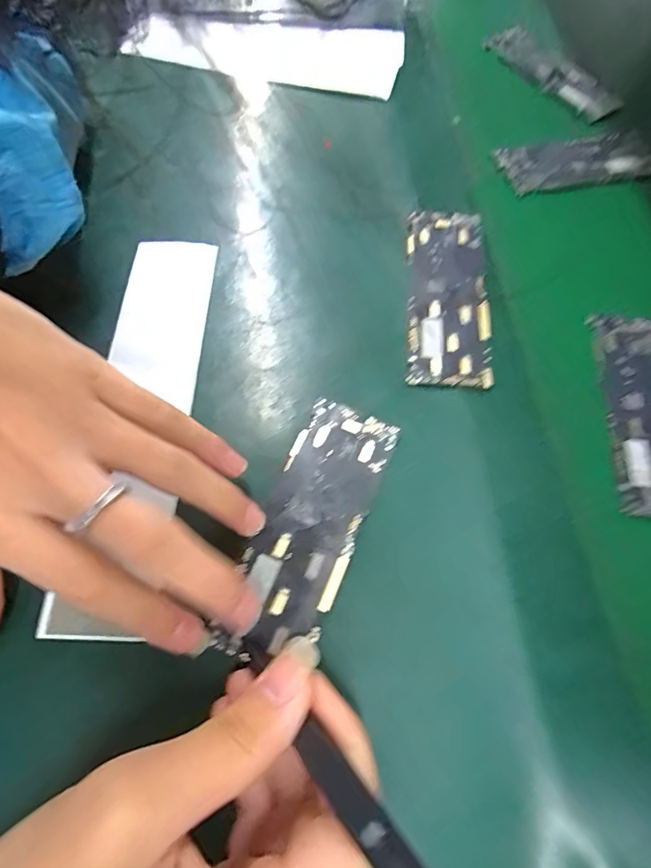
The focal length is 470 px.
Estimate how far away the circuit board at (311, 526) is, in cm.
21.7
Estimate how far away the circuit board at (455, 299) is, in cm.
27.7
